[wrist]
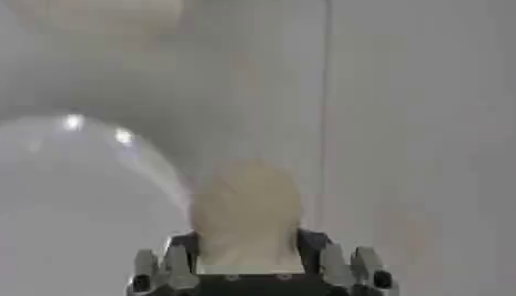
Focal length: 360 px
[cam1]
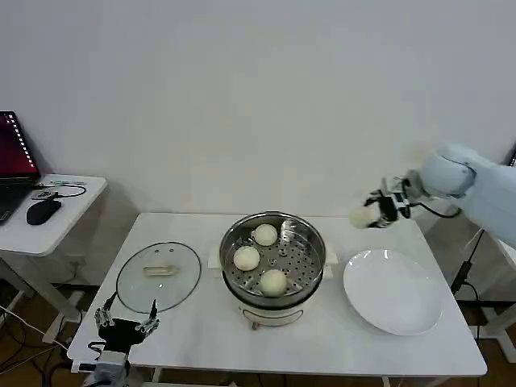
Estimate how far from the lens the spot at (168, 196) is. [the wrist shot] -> ~414 millimeters
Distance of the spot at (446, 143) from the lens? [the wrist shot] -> ~386 millimeters
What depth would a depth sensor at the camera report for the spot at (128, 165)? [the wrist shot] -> ~393 millimeters
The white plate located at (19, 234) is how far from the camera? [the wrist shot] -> ~344 millimeters
